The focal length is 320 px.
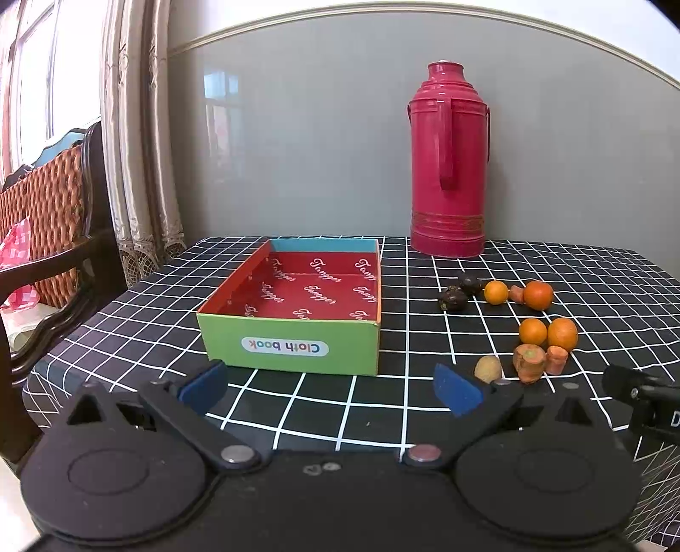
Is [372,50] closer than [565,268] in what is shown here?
No

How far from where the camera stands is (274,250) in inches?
19.63

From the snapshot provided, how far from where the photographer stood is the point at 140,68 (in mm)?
535

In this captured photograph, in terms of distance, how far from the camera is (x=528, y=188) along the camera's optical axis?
0.603m

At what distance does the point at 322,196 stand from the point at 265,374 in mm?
511

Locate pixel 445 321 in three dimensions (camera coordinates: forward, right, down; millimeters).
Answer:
(363, 134, 39)

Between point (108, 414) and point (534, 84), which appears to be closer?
point (108, 414)

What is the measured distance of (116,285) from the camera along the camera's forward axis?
75.4cm

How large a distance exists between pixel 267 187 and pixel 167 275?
32.1cm

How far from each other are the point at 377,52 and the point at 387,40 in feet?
0.124

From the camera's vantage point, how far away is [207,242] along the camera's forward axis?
2.400ft

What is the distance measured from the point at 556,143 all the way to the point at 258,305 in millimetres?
726

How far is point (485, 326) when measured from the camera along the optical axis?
0.345 meters

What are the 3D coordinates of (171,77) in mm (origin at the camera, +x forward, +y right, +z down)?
(643, -446, -582)

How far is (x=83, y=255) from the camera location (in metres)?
0.618

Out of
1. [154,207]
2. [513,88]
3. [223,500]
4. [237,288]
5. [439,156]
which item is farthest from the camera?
[154,207]

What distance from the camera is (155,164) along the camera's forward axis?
0.651 m

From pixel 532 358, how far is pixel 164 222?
31.50 inches

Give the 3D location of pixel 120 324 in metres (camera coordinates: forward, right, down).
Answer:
(0.380, -0.306, 0.051)

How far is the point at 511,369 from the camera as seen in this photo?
27.0cm

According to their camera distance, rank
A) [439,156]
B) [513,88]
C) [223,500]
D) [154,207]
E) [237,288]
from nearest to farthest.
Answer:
[223,500]
[237,288]
[439,156]
[513,88]
[154,207]

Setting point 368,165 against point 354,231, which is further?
point 354,231

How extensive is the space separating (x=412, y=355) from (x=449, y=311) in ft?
0.348
